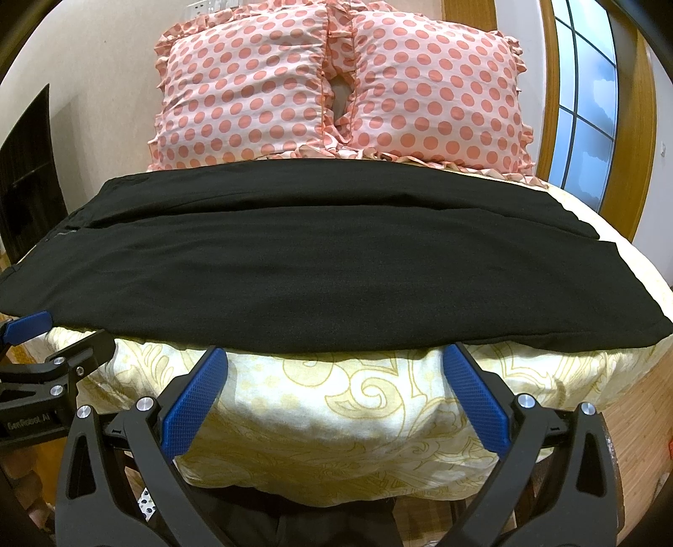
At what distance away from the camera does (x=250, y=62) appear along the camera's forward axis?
39.0 cm

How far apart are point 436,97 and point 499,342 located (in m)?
0.459

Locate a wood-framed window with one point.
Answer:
[589,92]

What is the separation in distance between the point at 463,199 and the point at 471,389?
0.226 meters

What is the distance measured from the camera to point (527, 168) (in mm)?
453

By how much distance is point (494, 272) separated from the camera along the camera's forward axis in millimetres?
152

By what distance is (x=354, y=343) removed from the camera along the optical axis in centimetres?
11.3

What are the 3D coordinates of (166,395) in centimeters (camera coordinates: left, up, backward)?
(5.7, -4.1, -6.7)

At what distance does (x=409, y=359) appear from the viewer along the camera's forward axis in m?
0.111

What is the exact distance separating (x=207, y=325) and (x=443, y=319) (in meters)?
0.118

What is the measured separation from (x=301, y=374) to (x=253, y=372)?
2.2 cm

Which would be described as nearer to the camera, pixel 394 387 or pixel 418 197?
pixel 394 387

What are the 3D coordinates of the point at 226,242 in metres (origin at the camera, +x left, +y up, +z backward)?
(0.085, 0.024, -0.190)

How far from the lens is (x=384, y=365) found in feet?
0.359

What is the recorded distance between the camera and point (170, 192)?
0.287m

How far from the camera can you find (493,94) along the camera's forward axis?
1.162 ft

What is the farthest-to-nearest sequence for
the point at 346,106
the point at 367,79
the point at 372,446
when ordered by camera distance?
the point at 346,106, the point at 367,79, the point at 372,446

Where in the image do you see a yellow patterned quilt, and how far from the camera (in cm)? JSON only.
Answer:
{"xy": [336, 399], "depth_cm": 9.7}

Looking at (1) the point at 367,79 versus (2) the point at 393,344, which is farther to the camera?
(1) the point at 367,79
